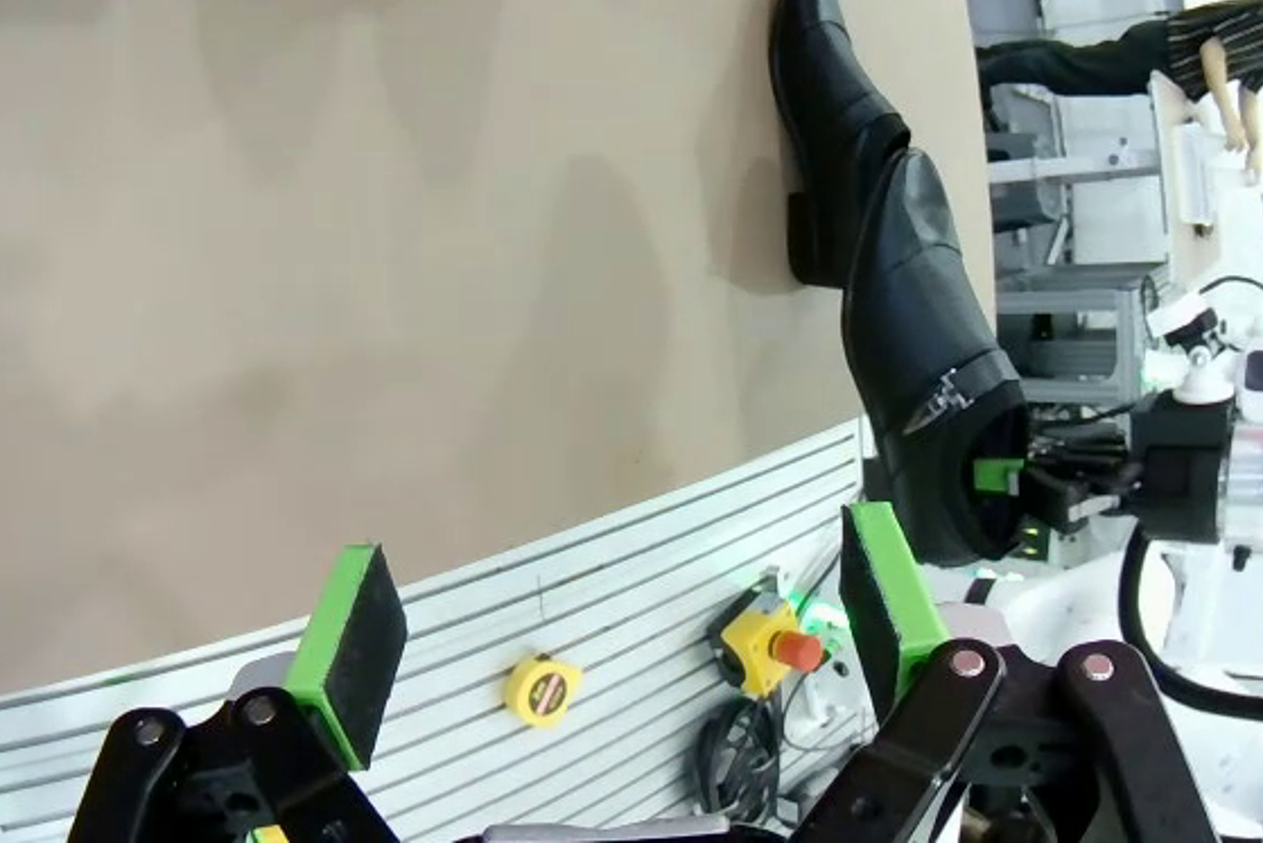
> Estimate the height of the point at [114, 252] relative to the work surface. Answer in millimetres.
It's 0 mm up.
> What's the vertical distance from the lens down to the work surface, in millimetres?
The camera is at 395 mm.
